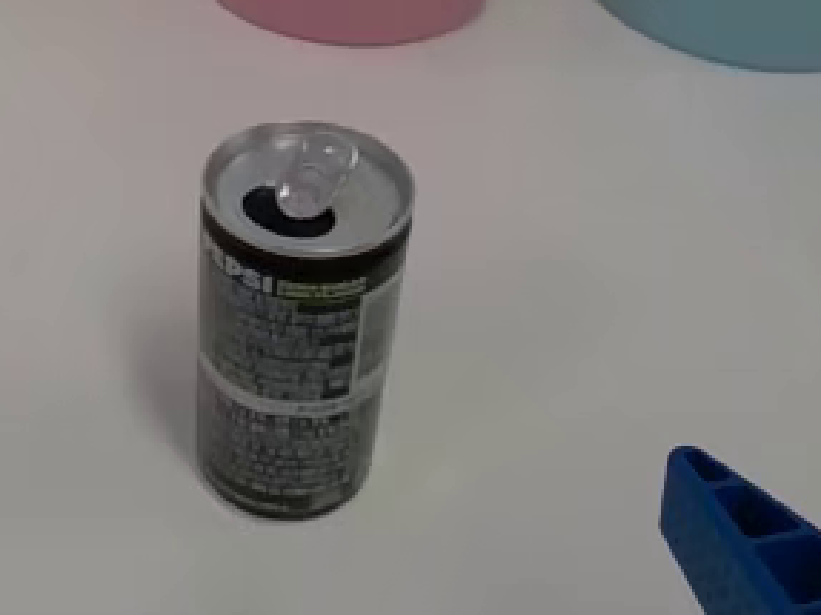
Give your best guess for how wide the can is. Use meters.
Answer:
Somewhere near 0.050m.
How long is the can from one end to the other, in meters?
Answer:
around 0.112m
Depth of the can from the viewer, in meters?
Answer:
0.270m.
